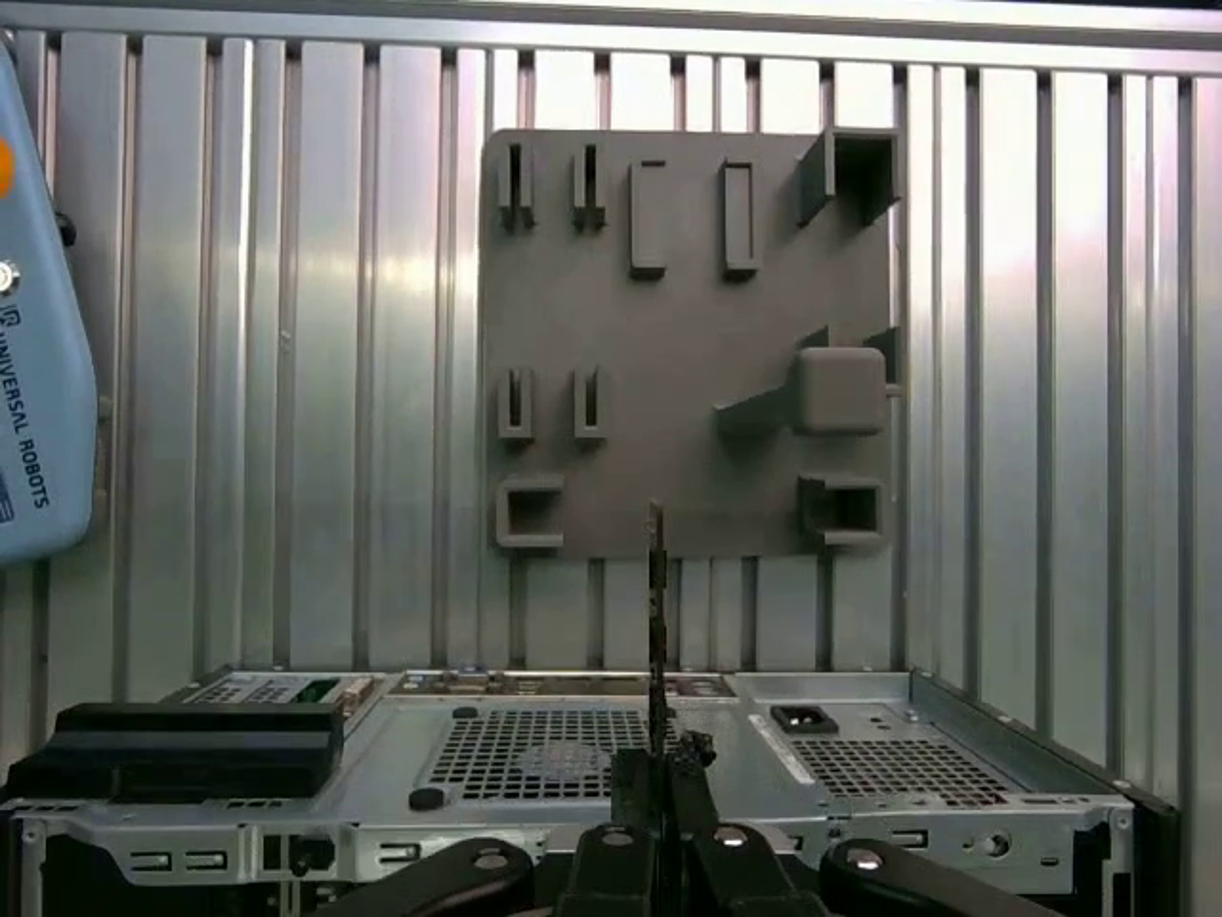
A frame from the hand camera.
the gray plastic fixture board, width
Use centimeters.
20.2 centimetres
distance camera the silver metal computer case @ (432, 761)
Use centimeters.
26.0 centimetres
